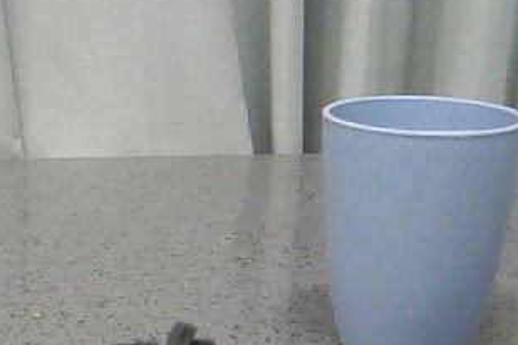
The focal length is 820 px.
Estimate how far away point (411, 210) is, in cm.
30.7
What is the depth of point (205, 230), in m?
0.518
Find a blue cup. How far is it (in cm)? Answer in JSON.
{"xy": [419, 231], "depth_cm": 31.0}
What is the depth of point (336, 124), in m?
0.320
